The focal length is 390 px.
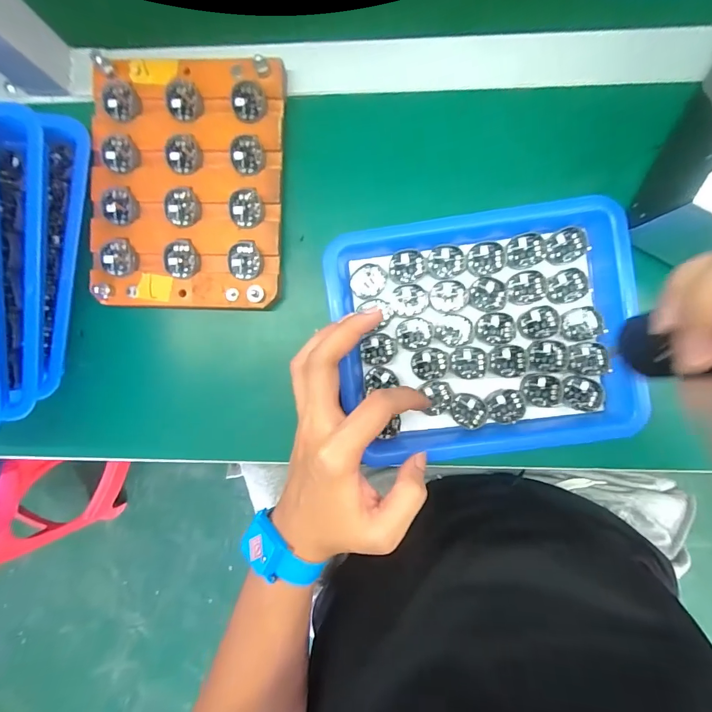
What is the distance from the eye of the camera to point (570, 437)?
291 millimetres

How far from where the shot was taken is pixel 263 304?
0.989 feet

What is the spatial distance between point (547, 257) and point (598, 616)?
0.24 metres

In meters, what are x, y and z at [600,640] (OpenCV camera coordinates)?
(0.144, 0.168, 0.233)

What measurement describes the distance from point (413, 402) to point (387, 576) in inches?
6.05

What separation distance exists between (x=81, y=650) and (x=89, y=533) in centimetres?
34.9

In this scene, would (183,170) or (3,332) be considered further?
(183,170)

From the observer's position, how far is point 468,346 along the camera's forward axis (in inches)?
11.73

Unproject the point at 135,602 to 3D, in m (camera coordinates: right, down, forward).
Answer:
(-0.647, 0.724, 1.158)

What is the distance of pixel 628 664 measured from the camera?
0.21m

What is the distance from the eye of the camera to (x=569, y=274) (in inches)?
11.52

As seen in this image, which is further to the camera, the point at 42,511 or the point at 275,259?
the point at 42,511

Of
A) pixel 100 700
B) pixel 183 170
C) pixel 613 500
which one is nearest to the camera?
pixel 183 170

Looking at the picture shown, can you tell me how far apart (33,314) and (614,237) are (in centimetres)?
41.2

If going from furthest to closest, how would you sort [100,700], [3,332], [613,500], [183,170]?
[100,700] → [613,500] → [183,170] → [3,332]

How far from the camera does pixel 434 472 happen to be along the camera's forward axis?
1.427ft

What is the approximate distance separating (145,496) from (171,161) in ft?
3.70

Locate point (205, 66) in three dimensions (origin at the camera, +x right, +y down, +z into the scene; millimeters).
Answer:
(-115, -221, 301)

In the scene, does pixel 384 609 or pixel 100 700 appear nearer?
pixel 384 609

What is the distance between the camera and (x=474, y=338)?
0.30 m

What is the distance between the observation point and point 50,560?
4.092 feet

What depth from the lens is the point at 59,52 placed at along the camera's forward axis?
1.018ft

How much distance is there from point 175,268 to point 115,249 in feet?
0.16
